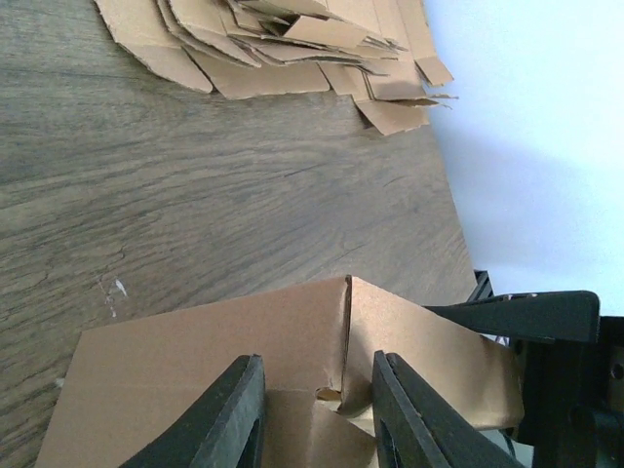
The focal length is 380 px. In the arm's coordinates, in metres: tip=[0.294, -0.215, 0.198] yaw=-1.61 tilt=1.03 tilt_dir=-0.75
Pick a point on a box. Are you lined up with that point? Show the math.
Box: at (195, 361)
Going straight down, the gripper lands at: (318, 376)
Offset right in the image ≈ -0.002 m
Offset up in the image ≈ 0.002 m
Image right, in the arm's axes = (cos(yaw), sin(yaw)) = (cos(-1.61), sin(-1.61)) = (-0.039, -0.999)
Image up, in the arm's axes = (-sin(yaw), cos(yaw)) = (0.999, -0.039)
Move = offset right × image right + offset up × image up = -0.002 × (-0.039, -0.999) + 0.002 × (0.999, -0.039) = (0.002, 0.002) m
New position = tip + move = (0.294, -0.215) + (0.002, 0.002) = (0.296, -0.213) m
Distance to move = √(0.002² + 0.002²) = 0.003 m
Lined up (within 0.02 m)? 0.003 < 0.02, so yes
